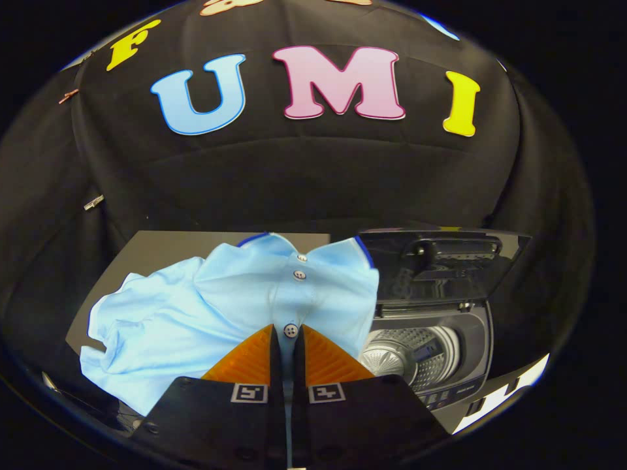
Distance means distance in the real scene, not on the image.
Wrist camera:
Q: Compute the norm of the vector from pixel (287, 138) to pixel (328, 220). A rough figure will do.
A: 41cm
Q: How far would I have to move to get from pixel (295, 208) to pixel (271, 101) in a straight line? A rough figure will do.
A: 47cm
Q: How far is pixel (292, 175) from where the picture was taken? A rough figure will do.
A: 73cm
Q: Pixel (185, 149) vs pixel (328, 220), which is nearer the lens?
A: Pixel (185, 149)
Q: Depth-wise, which is further back, pixel (287, 138) or pixel (271, 101)?
A: Pixel (287, 138)
Q: Based on this photo, what's the distance between pixel (439, 141) and pixel (185, 149)? A rough figure will do.
A: 92cm
Q: distance camera pixel (295, 208)
A rough figure will do.
A: 83cm
Q: Does pixel (439, 141) fall at a range of less than 90cm from the camera?
A: Yep
